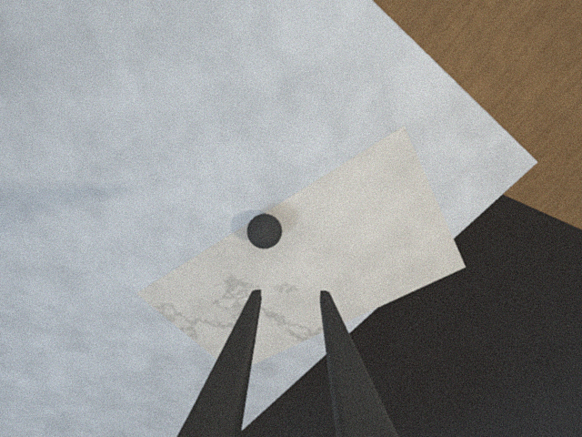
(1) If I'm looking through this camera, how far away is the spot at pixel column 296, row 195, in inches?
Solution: around 12.6 in
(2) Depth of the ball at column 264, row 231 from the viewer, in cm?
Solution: around 29.4 cm
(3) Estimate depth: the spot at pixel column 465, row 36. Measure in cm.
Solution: around 90.8 cm
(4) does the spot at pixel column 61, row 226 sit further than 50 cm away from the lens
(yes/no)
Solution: no
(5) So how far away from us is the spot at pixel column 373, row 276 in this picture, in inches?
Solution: around 14.9 in
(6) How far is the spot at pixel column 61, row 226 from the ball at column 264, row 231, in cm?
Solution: around 28.0 cm
